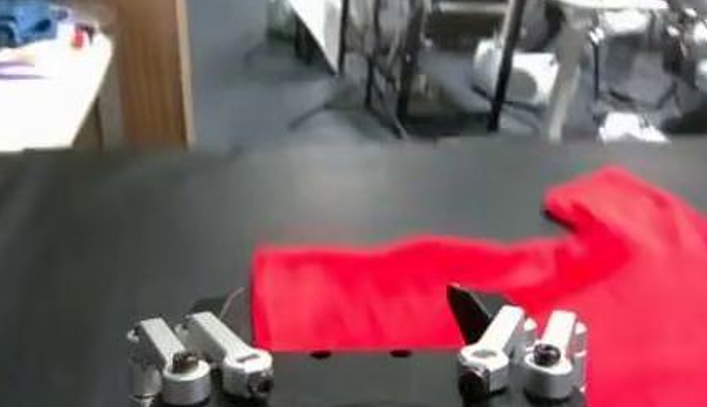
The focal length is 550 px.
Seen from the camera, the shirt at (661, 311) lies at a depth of 0.45 m.
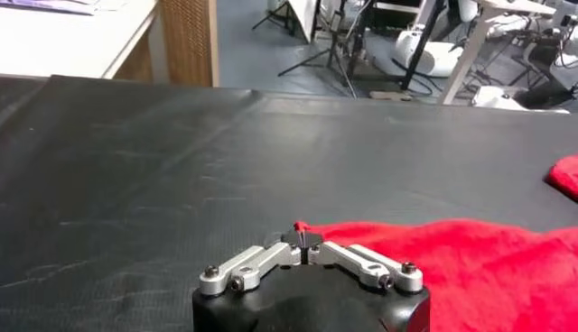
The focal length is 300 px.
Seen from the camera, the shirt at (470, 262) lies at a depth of 0.22 m.
